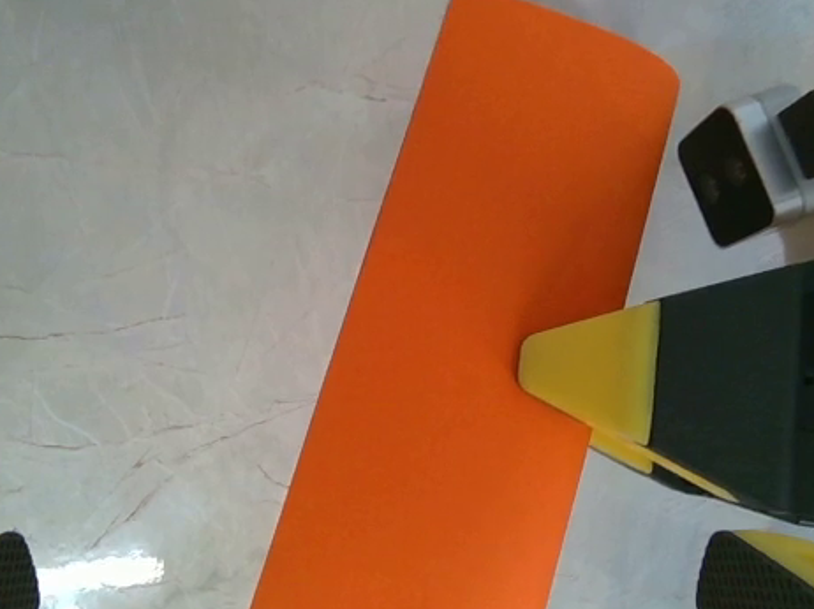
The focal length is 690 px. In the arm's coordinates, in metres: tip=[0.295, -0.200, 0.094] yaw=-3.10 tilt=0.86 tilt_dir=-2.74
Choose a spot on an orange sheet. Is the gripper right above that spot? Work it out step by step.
Orange sheet: at (406, 585)
Spot straight below the gripper: (92, 431)
Error right in the picture: about 0.072 m
Error up in the picture: about -0.058 m
Picture right, in the arm's axes = (cos(yaw), sin(yaw)) = (cos(-3.10), sin(-3.10)) = (-0.999, -0.042)
Picture up, in the arm's axes = (-sin(yaw), cos(yaw)) = (0.042, -0.999)
Move = error right * picture right + error up * picture up = 0.072 * (-0.999, -0.042) + (-0.058) * (0.042, -0.999) = (-0.074, 0.055) m
Target = tip + move = (0.295, -0.200) + (-0.074, 0.055) = (0.221, -0.145) m
Length of the move = sqrt((-0.074)^2 + 0.055^2) = 0.092 m
Lined up (within 0.02 m)? 0.092 >= 0.02, so no
